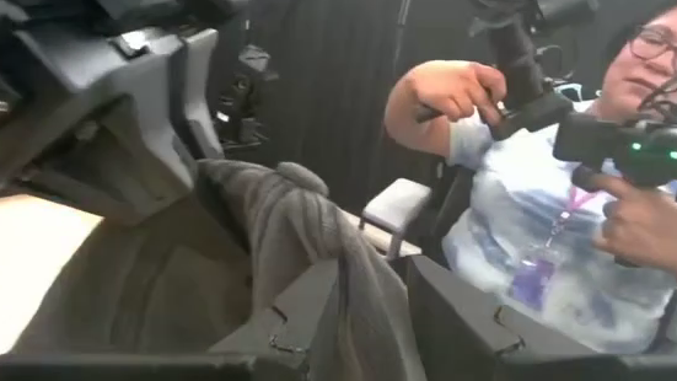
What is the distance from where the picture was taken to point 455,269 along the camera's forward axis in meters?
0.799

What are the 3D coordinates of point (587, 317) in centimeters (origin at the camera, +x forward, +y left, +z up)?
(65.3, -41.9, -21.3)

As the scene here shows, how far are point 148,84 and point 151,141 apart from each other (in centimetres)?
1.6

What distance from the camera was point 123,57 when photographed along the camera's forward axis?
10.4cm

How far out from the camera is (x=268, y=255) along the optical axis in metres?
0.118

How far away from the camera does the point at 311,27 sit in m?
2.156

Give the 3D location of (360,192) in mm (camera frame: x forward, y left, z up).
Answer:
(2203, -122, -12)

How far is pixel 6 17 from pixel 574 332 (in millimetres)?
790

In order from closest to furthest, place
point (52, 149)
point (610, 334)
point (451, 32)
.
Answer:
point (52, 149) < point (610, 334) < point (451, 32)

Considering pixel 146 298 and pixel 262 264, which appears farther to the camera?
pixel 146 298

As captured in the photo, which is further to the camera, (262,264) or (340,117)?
(340,117)

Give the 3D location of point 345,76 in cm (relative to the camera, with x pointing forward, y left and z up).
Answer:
(208.2, -3.8, 58.7)

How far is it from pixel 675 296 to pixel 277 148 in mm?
2123

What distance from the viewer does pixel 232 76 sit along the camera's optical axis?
0.626m

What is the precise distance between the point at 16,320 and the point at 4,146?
0.894 ft

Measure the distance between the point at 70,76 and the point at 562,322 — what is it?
2.499 feet

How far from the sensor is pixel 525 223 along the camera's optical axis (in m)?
0.700

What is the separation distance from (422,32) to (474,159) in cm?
120.2

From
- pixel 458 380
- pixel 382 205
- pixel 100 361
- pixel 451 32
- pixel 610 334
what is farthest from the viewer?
pixel 451 32

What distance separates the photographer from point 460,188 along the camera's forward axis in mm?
977

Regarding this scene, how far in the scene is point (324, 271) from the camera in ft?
0.304

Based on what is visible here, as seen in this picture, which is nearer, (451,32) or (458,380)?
(458,380)

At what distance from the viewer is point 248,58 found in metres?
0.621
